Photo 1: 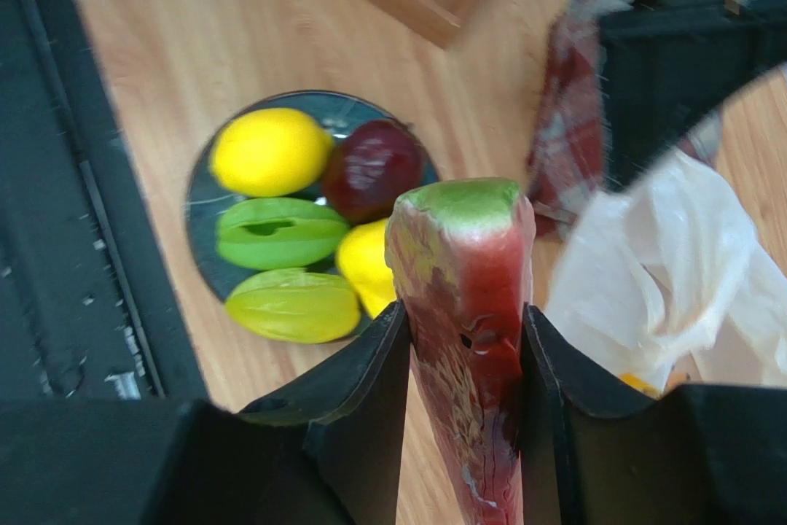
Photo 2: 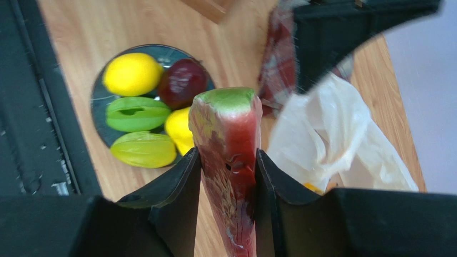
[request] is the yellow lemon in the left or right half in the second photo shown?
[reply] left
